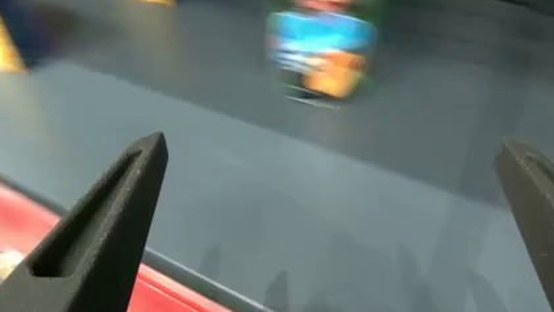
<question>Of the point at x=261, y=57 and the point at x=236, y=170, which one is farther from the camera?</question>
<answer>the point at x=261, y=57</answer>
<question>At what distance from the camera does the point at x=453, y=123 appear?</question>
<answer>321mm</answer>
<question>Where along the depth axis is the point at x=277, y=261, counting from the camera?</question>
<answer>247mm</answer>
<question>I'm trying to tell which is farther from the camera, the point at x=98, y=137 or the point at x=442, y=270.</question>
<answer>the point at x=98, y=137</answer>
<question>Estimate the real-world distance between the point at x=442, y=270 and the point at x=246, y=217.</question>
<answer>120mm</answer>
